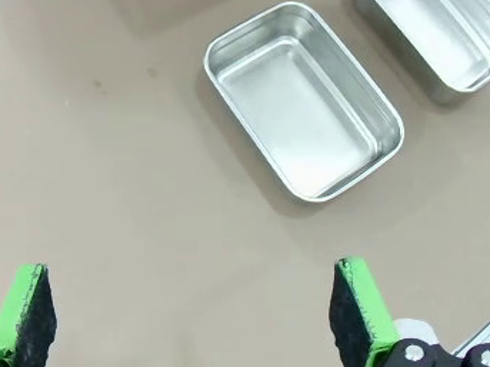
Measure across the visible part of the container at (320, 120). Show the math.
Actual span ~ 12.8 cm
Edges: (251, 136), (357, 61)
Span in pixels = sqrt((357 - 251)**2 + (136 - 61)**2) = 130 px
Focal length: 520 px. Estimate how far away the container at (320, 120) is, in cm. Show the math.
Distance from the camera = focal length * actual span / span in pixels = 520 * 12.8 / 130 = 51.2 cm
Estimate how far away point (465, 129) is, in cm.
49.8
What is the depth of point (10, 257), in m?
0.481
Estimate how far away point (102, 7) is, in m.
0.569
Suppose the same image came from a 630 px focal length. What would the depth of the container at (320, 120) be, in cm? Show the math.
Distance from the camera = focal length * actual span / span in pixels = 630 * 12.8 / 130 = 62.0 cm
